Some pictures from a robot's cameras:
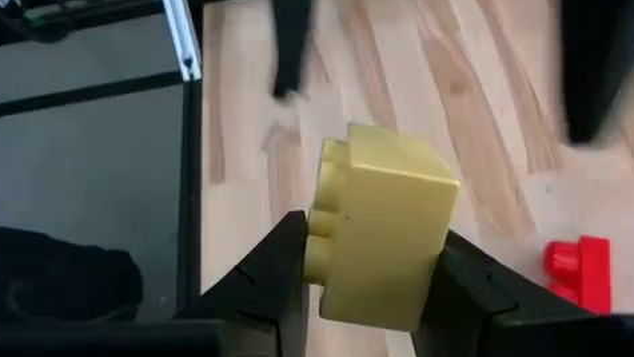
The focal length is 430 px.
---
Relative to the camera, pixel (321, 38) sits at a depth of 46 cm.
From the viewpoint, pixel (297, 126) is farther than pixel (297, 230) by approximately 32 cm.
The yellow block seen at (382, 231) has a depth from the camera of 8 cm.
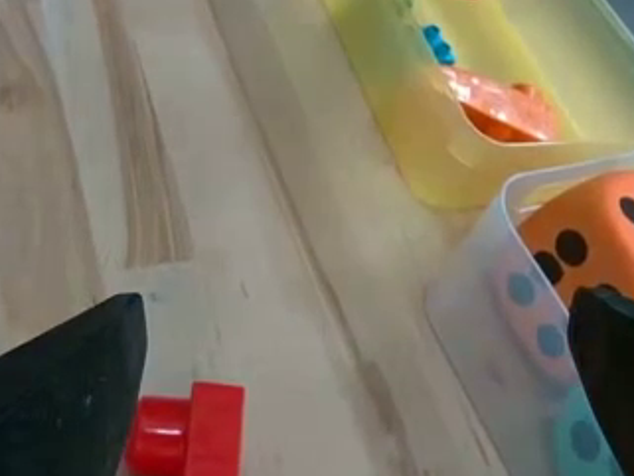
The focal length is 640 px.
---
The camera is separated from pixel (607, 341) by 10 cm.
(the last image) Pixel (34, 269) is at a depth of 26 cm.
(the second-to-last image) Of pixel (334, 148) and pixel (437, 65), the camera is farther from pixel (437, 65).
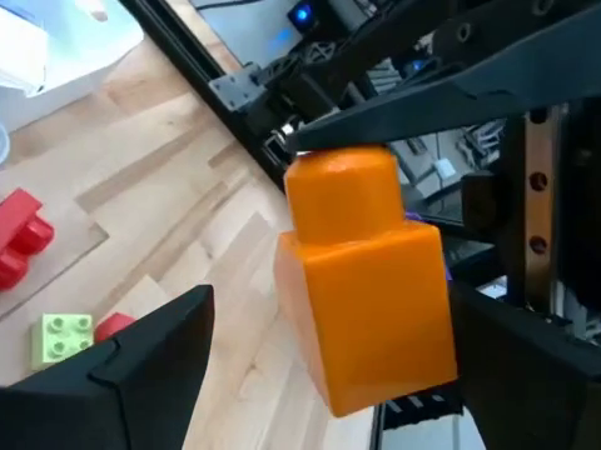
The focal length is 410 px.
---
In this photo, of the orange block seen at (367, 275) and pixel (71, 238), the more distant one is pixel (71, 238).
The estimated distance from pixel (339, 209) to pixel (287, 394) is 37 cm.
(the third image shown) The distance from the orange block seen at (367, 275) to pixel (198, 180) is 41 cm.
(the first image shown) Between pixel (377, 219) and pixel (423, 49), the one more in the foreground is pixel (377, 219).
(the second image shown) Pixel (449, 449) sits 29 cm from the camera.
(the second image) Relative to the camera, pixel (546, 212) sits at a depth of 30 cm.
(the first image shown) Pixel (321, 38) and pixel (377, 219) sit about 41 cm from each other.
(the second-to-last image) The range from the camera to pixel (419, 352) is 31 cm.
